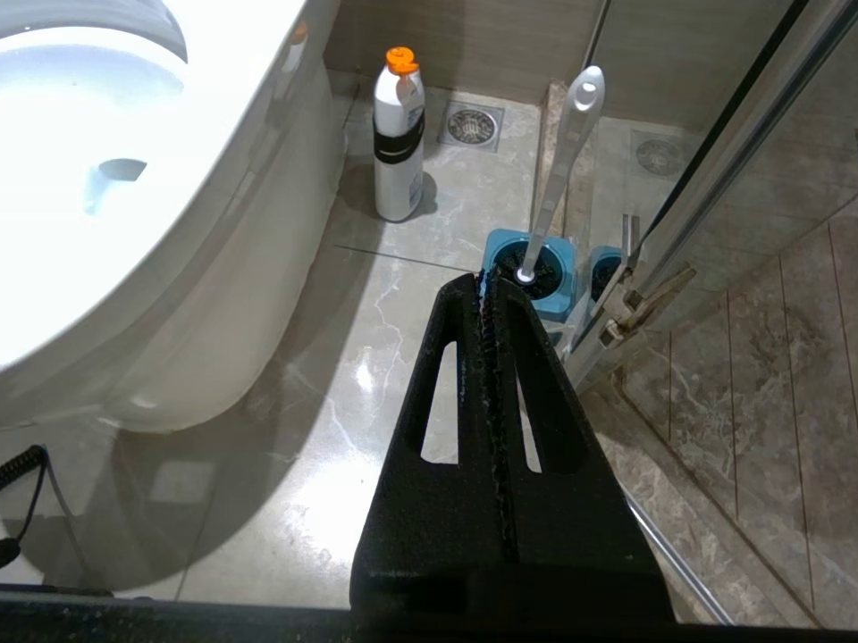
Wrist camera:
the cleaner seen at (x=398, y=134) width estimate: 6.2 centimeters
